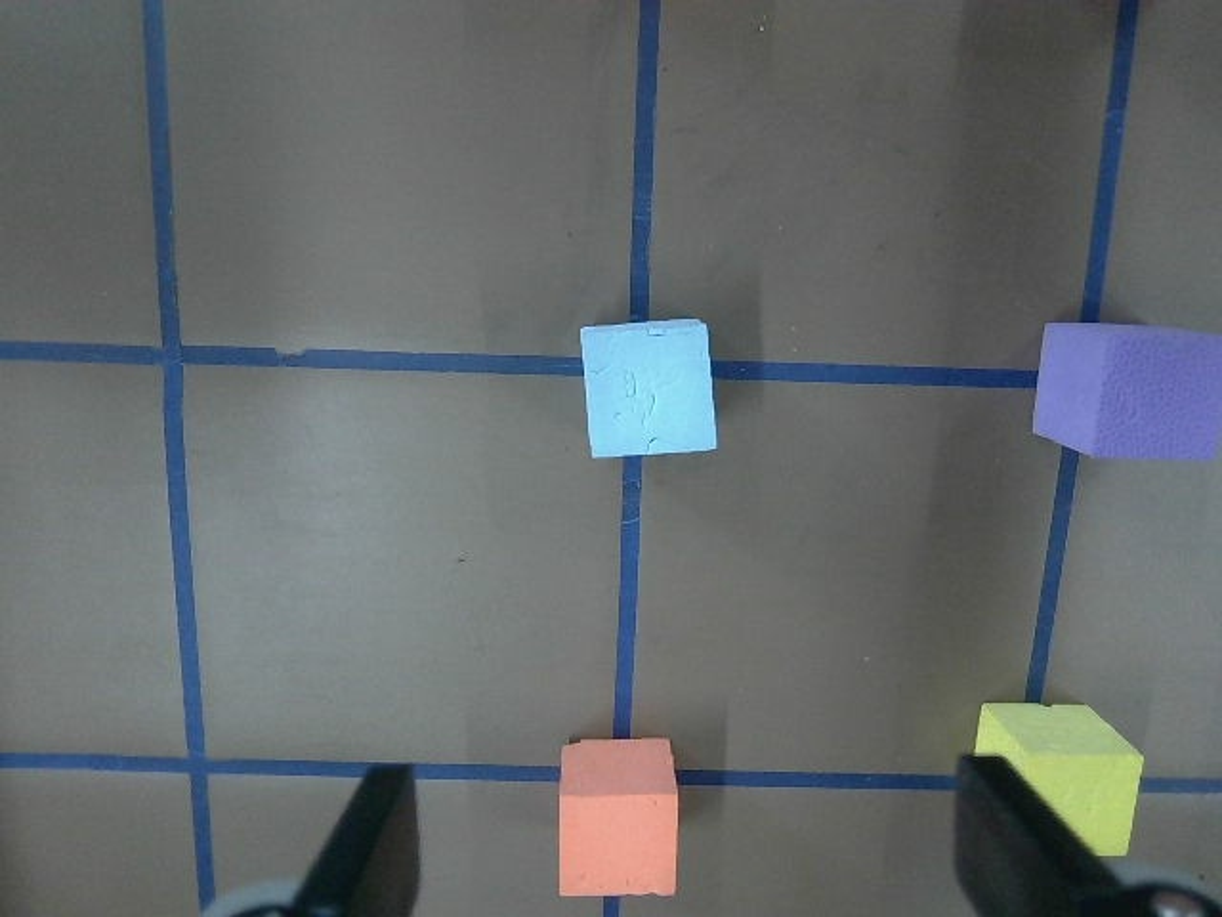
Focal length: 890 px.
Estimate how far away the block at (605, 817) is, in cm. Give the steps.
Real span ≈ 6.0 cm
Edges: (560, 817), (676, 817)
Span in the image = 676 - 560 = 116 px
Depth = focal length * real span / span in the image = 890 * 6.0 / 116 = 46.0 cm
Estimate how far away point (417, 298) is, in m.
0.461
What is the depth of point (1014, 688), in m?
0.511
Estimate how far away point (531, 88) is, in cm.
44.1
